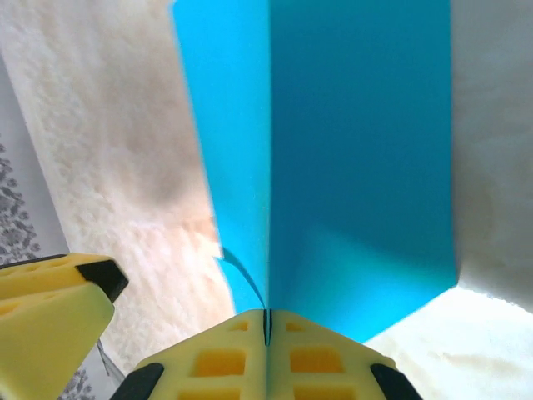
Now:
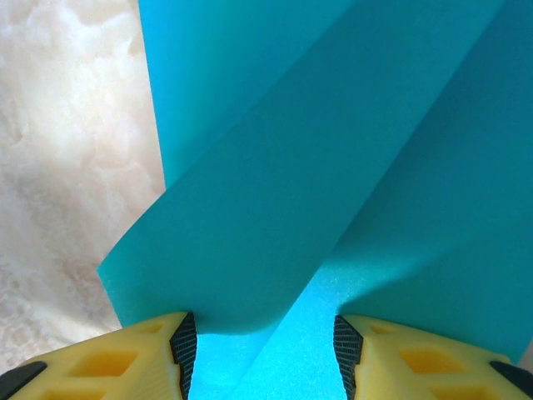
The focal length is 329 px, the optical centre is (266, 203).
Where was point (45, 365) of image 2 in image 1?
on the gripper
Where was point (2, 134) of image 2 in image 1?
[158, 103]
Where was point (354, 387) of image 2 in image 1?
on the gripper
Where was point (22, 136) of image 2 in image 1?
[174, 103]
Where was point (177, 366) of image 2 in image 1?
on the gripper
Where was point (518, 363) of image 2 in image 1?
on the gripper
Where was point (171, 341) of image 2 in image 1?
on the gripper
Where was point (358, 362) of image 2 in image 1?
on the gripper
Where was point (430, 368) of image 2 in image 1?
on the gripper
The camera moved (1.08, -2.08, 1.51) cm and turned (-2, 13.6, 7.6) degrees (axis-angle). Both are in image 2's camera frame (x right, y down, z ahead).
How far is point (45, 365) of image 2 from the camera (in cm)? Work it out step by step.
Same point in image 1: it moves with the camera, so can't triangulate
Estimated depth ~ 6.4 cm
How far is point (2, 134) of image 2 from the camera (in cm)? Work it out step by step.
Same point in image 1: (158, 103)
Lens distortion: small
Corrected for the turn = (158, 103) rotated by (2, -13.6, -7.6) degrees = (45, 100)
Shift in x = 45 - 2 = 43 px
Pixels from centre = 45 - 266 = -221 px
Depth = (focal length * move right - pixels from centre * move ahead) / shift = (329 * 1.08 - (-221) * 1.51) / 43 = (355.32 - (-333.71)) / 43 = 689.03 / 43 = 16.0 cm
